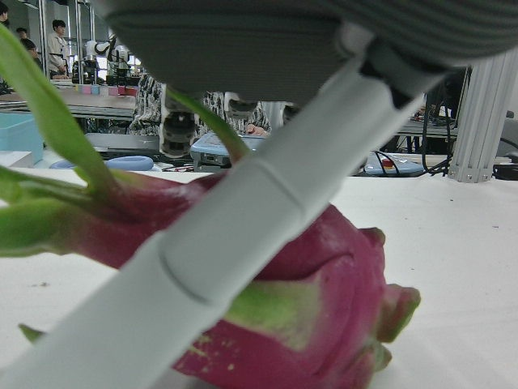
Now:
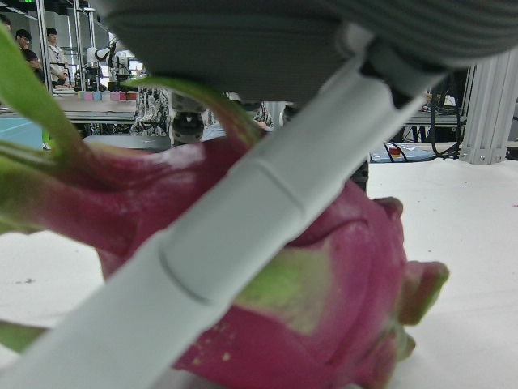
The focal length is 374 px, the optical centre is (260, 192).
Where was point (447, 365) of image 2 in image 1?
[419, 377]
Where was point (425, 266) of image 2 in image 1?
[401, 291]
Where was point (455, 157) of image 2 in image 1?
[444, 173]
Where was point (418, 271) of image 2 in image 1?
[395, 295]
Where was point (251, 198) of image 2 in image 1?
moved
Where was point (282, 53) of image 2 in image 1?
on the gripper
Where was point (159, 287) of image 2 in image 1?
moved
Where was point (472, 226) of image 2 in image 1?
[453, 246]
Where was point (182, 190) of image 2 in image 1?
hidden
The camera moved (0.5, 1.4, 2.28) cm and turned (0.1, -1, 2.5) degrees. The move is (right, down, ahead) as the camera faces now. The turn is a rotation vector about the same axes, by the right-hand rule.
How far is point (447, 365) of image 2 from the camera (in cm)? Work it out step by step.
Match in image 1: (419, 377)
Lens distortion: small
Corrected for the turn = (419, 377) rotated by (-0.1, 1, -2.5) degrees = (435, 372)
Disparity in x = 435 - 447 = -12 px
Pixels from centre = 435 - 260 = 175 px
Depth = (focal length × move right - pixels from centre × move ahead) / disparity = (374 × 0.5 - 175 × 2.28) / (-12) = (187 - 399) / (-12) = -212 / (-12) = 17.7 cm
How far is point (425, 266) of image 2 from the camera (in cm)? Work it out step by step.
Match in image 1: (401, 291)
Lens distortion: small
Corrected for the turn = (401, 291) rotated by (-0.1, 1, -2.5) degrees = (413, 286)
Disparity in y = 286 - 266 = 20 px
Pixels from centre = 286 - 192 = 94 px
Depth = (focal length × move down - pixels from centre × move ahead) / disparity = (374 × 1.4 - 94 × 2.28) / 20 = (523.6 - 214.32) / 20 = 309.28 / 20 = 15.5 cm
